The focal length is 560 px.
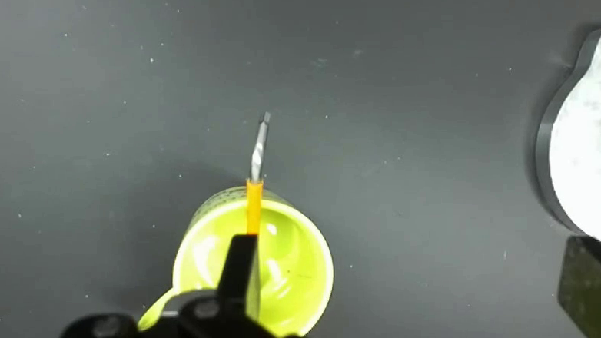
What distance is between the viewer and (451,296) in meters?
0.426

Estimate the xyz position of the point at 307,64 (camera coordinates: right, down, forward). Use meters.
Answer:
(0.005, -0.073, 0.399)

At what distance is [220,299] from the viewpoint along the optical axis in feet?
0.396

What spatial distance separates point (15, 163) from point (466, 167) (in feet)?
1.033

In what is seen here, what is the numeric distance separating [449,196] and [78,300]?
275mm

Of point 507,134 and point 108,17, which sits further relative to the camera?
point 507,134

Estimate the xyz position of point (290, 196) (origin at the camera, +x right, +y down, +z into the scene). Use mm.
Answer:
(-7, 20, 403)

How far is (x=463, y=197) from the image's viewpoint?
1.385 feet

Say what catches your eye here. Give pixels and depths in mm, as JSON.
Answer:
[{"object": "orange stick", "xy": [254, 205], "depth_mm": 291}]

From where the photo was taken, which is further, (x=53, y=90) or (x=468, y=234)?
(x=468, y=234)

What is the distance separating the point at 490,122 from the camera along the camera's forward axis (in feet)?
1.382

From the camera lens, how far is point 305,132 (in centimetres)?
40.1

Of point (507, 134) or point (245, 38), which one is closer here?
point (245, 38)

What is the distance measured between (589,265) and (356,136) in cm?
27.1

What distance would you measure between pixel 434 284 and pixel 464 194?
0.236 ft

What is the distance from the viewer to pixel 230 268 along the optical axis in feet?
0.442

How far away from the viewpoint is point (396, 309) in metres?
0.420

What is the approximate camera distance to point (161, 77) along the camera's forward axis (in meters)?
0.385
